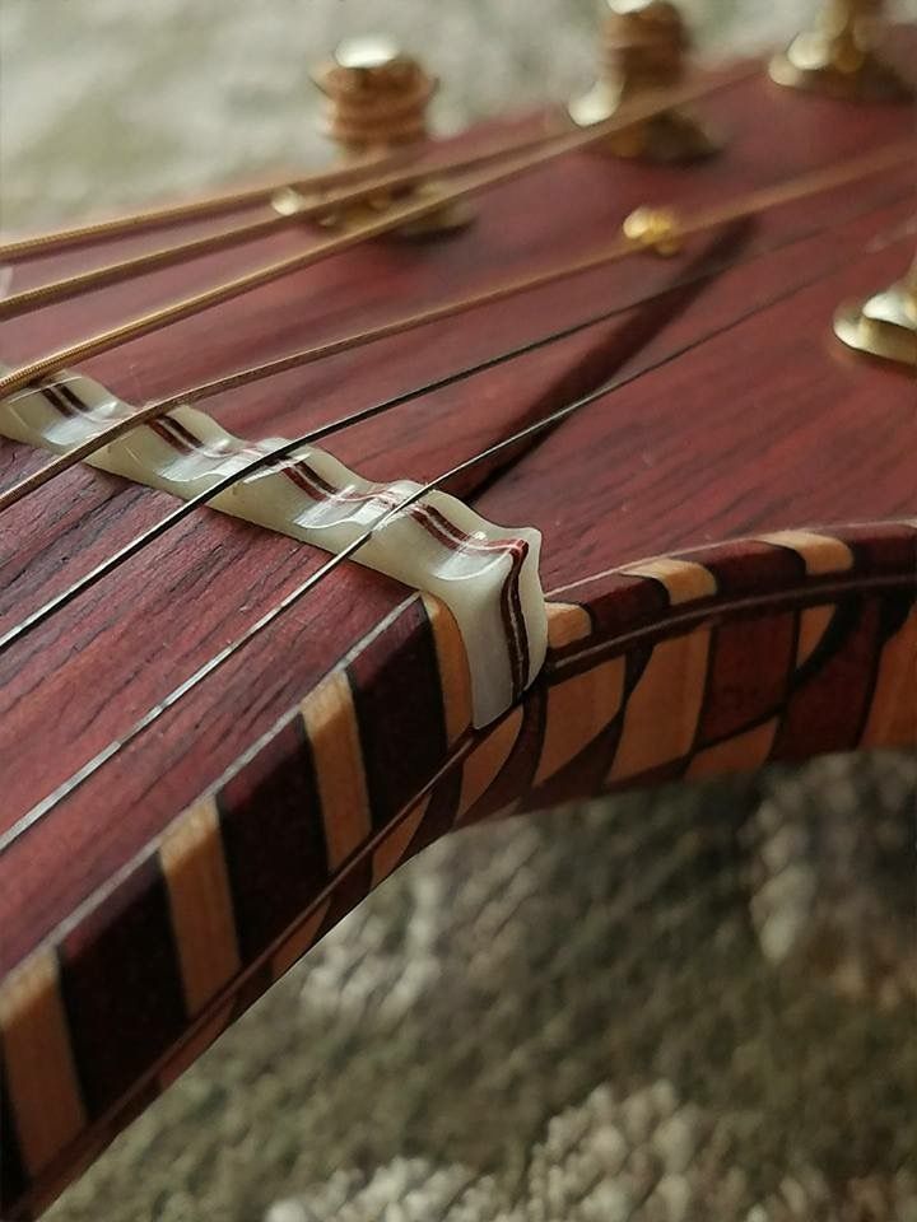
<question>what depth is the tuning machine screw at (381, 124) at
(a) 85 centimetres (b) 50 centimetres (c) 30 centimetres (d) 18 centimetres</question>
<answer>d</answer>
